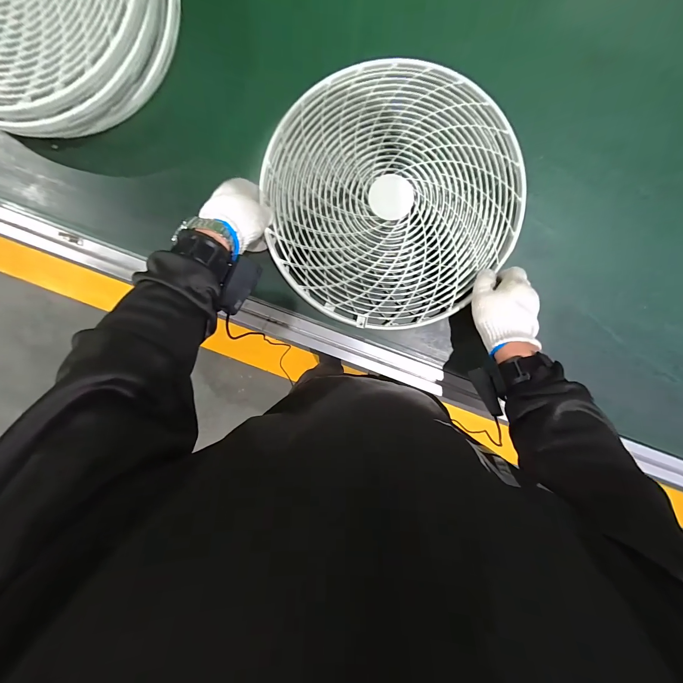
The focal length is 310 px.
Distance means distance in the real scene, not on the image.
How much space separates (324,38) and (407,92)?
0.215m

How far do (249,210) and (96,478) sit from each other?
343mm

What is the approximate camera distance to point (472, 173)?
0.475m

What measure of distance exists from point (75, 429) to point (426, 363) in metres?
0.438

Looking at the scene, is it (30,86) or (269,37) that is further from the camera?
(269,37)

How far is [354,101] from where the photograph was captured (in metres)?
0.469

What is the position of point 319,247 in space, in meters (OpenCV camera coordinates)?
(-0.035, -0.150, 0.491)

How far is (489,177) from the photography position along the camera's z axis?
1.554 ft

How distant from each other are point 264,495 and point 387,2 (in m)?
0.789

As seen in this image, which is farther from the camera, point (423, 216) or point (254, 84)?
point (254, 84)

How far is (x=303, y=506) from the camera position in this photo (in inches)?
8.60

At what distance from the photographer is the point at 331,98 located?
472mm

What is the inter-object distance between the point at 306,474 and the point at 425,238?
0.398 meters

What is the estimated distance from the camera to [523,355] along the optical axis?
390 millimetres

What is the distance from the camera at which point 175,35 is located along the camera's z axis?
481 millimetres

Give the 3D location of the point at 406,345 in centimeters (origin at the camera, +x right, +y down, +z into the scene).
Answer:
(10.9, 0.6, 51.3)

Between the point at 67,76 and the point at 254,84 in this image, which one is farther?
the point at 254,84

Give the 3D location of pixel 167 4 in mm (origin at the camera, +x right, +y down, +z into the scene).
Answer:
(-261, -503, 458)

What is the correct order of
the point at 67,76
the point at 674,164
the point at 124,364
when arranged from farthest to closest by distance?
the point at 674,164 > the point at 67,76 > the point at 124,364

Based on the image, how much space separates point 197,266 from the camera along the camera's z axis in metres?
0.336

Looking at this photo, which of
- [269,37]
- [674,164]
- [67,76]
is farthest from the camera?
[269,37]

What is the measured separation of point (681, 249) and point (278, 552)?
2.204ft

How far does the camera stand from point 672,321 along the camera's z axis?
477 millimetres
